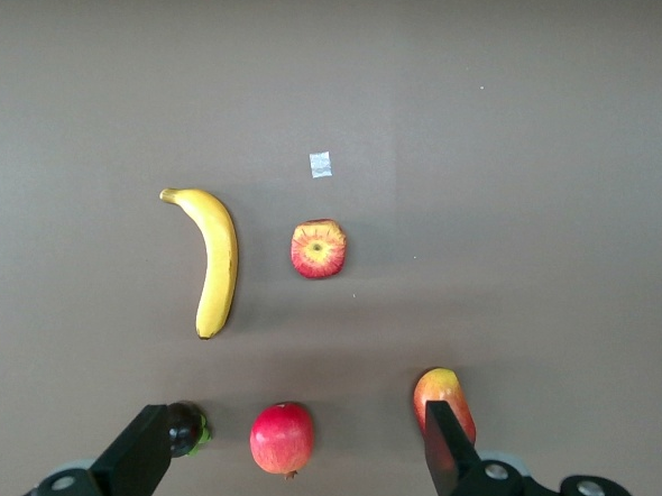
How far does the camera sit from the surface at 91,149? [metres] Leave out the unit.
0.544
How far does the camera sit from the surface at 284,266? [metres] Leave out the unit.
0.548
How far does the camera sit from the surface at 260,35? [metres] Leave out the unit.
0.527
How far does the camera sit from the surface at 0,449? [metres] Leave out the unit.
0.578
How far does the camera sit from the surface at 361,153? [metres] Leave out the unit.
0.535
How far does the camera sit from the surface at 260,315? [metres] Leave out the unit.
0.554
